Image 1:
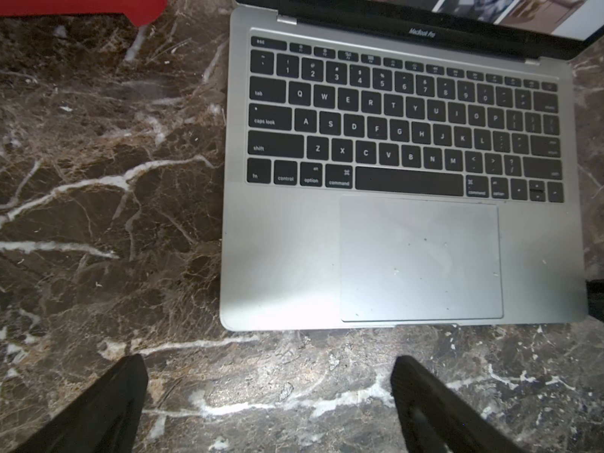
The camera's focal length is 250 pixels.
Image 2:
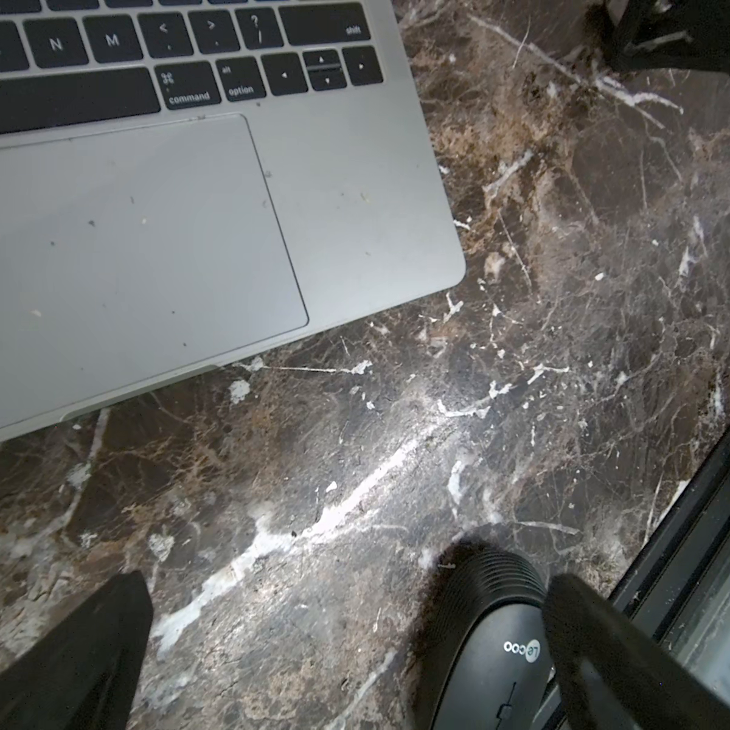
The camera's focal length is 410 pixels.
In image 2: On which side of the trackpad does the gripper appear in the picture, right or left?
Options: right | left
right
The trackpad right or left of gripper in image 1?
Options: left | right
right
